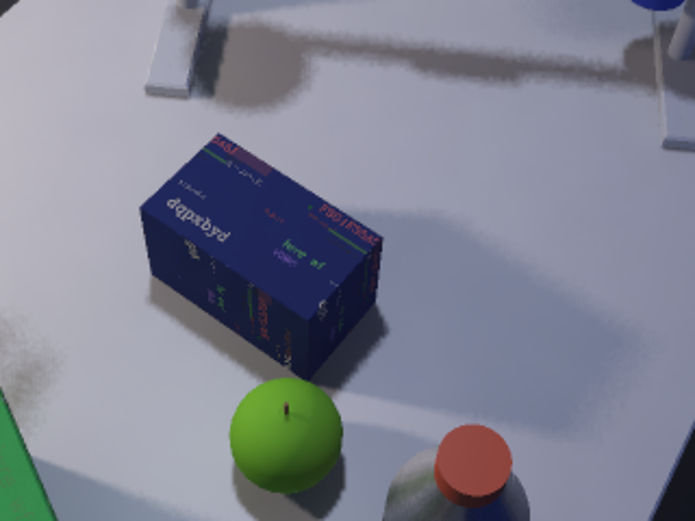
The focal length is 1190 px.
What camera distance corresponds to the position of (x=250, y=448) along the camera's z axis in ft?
2.073

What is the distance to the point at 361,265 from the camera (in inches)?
26.29

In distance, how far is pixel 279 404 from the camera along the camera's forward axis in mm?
635

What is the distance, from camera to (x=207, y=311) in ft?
2.374

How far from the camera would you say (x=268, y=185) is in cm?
68.8

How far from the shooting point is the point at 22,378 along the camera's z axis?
0.700m

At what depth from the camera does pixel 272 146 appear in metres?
0.796

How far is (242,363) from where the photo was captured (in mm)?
710
